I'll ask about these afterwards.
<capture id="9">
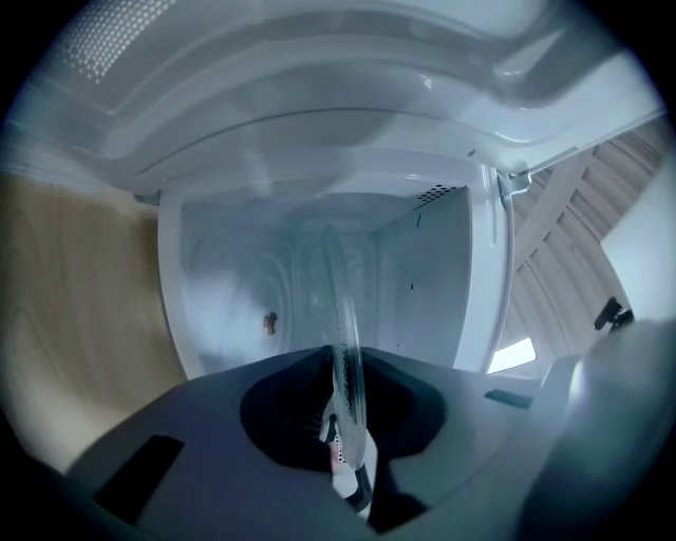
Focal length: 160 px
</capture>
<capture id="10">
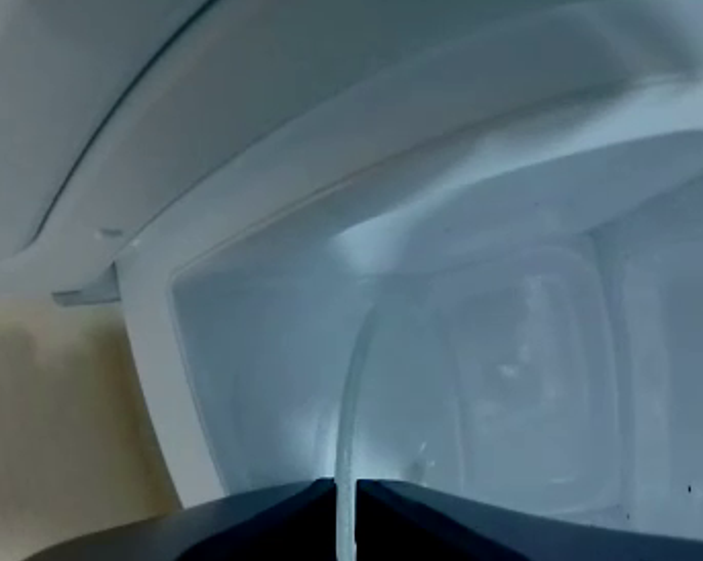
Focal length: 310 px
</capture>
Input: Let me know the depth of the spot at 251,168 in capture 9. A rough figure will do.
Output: Looks like 6 centimetres.
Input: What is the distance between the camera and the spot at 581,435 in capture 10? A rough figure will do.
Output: Close to 24 centimetres.
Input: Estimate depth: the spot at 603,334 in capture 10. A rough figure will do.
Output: Roughly 23 centimetres from the viewpoint.
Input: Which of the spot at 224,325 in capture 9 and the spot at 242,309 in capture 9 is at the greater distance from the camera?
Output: The spot at 242,309 in capture 9 lies farther out.
